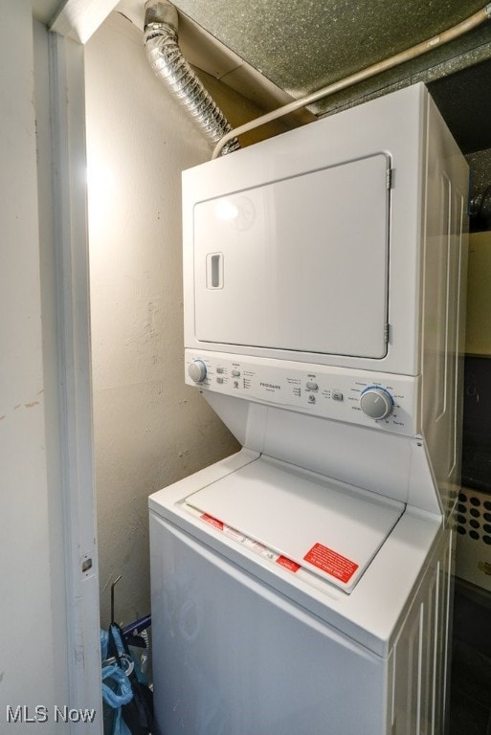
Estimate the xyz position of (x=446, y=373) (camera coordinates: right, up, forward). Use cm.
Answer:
(69, -2, 127)

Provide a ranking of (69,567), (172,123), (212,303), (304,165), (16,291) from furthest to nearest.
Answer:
(172,123)
(212,303)
(304,165)
(69,567)
(16,291)

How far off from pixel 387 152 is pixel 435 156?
0.16 metres

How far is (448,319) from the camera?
1.25m

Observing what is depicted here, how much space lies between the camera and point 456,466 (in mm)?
1515

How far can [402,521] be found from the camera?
1.21 metres

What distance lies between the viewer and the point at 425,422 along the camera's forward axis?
105 centimetres

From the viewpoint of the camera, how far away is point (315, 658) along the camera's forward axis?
0.94 m

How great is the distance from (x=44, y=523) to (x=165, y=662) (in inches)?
42.4

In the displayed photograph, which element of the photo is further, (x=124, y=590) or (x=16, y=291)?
(x=124, y=590)

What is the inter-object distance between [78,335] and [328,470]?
3.44ft

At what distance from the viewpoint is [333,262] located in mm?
1083

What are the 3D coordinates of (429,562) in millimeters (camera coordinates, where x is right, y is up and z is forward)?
(537, -569, 1083)

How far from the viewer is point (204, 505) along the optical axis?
1.32 metres

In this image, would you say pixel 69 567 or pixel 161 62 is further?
pixel 161 62

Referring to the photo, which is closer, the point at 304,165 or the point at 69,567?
the point at 69,567

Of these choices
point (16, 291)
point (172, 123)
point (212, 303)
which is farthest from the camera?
point (172, 123)

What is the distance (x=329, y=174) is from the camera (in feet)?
3.51

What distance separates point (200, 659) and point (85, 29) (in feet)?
5.63

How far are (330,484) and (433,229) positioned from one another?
3.11ft

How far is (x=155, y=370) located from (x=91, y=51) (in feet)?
4.16

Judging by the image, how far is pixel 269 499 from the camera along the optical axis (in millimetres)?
1353

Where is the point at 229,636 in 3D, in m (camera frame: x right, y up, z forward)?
(-0.05, -0.83, 1.14)
